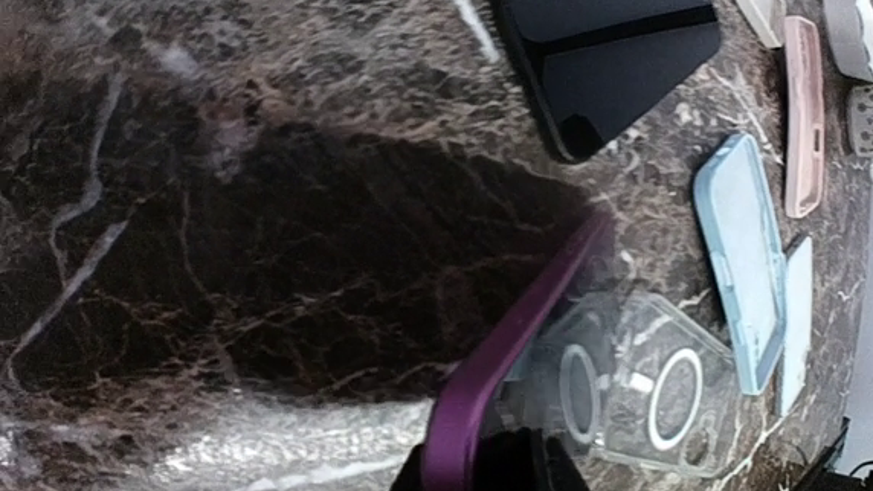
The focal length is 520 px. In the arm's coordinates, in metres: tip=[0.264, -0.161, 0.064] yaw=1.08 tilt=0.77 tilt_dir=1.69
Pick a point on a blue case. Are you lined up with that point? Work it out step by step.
Blue case: pixel (734, 202)
Spot straight below the gripper: (356, 377)
Gap right in the image ≈ 0.222 m
Gap up in the image ≈ 0.041 m
Image right, in the arm's axes = (cos(yaw), sin(yaw)) = (cos(1.08), sin(1.08)) = (0.471, 0.882)
Image up, in the arm's axes = (-sin(yaw), cos(yaw)) = (-0.882, 0.471)
Move = gap right × image right + gap up × image up = 0.222 × (0.471, 0.882) + 0.041 × (-0.882, 0.471) = (0.068, 0.215) m
Target = tip + move = (0.264, -0.161) + (0.068, 0.215) = (0.332, 0.054) m
Length of the move = √(0.068² + 0.215²) = 0.225 m
Lined up (within 0.02 m)? 0.225 ≥ 0.02, so no
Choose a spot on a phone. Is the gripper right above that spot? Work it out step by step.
Phone: pixel (608, 26)
Spot straight below the gripper: (356, 377)
Gap right in the image ≈ 0.103 m
Gap up in the image ≈ 0.114 m
Image right, in the arm's axes = (cos(yaw), sin(yaw)) = (cos(1.08), sin(1.08)) = (0.471, 0.882)
Image up, in the arm's axes = (-sin(yaw), cos(yaw)) = (-0.882, 0.471)
Move = gap right × image right + gap up × image up = 0.103 × (0.471, 0.882) + 0.114 × (-0.882, 0.471) = (-0.052, 0.145) m
Target = tip + move = (0.264, -0.161) + (-0.052, 0.145) = (0.212, -0.016) m
Length of the move = √((-0.052)² + 0.145²) = 0.154 m
Lined up (within 0.02 m)? 0.154 ≥ 0.02, so no
